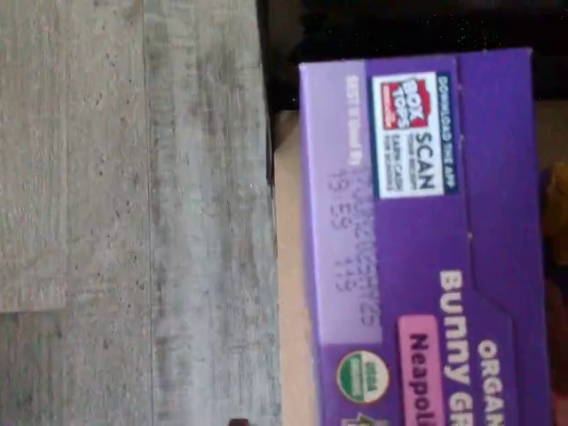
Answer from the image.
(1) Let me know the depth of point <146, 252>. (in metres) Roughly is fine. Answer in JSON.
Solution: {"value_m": 0.38}
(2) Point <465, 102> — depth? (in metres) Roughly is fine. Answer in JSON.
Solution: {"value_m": 0.11}
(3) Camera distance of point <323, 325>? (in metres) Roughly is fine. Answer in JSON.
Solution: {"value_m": 0.10}
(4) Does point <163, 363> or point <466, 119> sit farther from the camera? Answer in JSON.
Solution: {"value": "point <163, 363>"}
